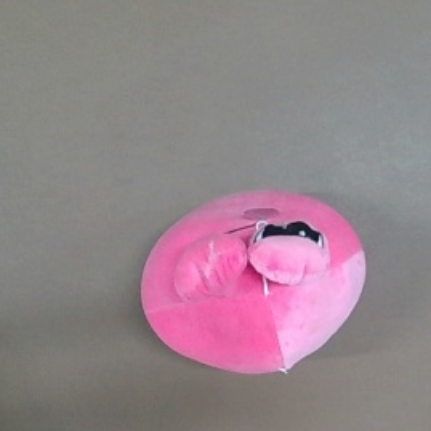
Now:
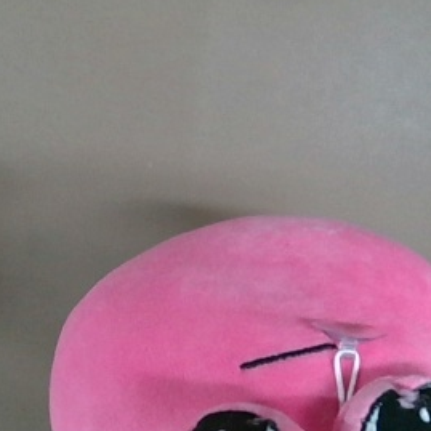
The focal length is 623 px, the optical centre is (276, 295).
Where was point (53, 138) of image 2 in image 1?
[25, 287]
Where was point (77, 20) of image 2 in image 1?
[26, 192]
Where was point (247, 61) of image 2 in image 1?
[164, 191]
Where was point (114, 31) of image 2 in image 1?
[56, 193]
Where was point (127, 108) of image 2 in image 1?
[78, 249]
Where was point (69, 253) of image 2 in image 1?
[56, 378]
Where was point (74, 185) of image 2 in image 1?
[49, 320]
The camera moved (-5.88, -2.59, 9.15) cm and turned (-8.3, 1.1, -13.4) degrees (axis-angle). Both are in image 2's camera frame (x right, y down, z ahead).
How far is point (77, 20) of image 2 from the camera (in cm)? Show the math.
Match in image 1: (26, 192)
Lens distortion: small
Without the rotation = (26, 192) rotated by (8.3, -1.1, 13.4) degrees = (44, 35)
Disparity in x = 44 − 77 = -33 px
Pixels from centre = 44 − 276 = -232 px
Depth = (focal length × move right − pixels from centre × move ahead) / disparity = (623 × (-5.88) − (-232) × 9.15) / (-33) = (-3663.24 − (-2122.8)) / (-33) = -1540.44 / (-33) = 46.7 cm
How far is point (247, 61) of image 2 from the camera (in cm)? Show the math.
Match in image 1: (164, 191)
Lens distortion: small
Without the rotation = (164, 191) rotated by (8.3, -1.1, 13.4) degrees = (186, 70)
Disparity in x = 186 − 247 = -61 px
Pixels from centre = 186 − 276 = -90 px
Depth = (focal length × move right − pixels from centre × move ahead) / disparity = (623 × (-5.88) − (-90) × 9.15) / (-61) = (-3663.24 − (-823.5)) / (-61) = -2839.74 / (-61) = 46.6 cm
